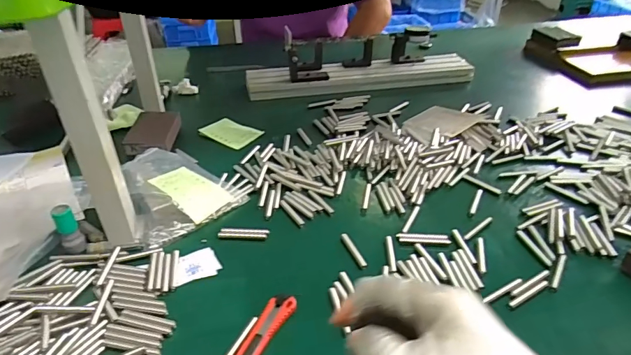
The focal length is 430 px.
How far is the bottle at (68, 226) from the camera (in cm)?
49.5
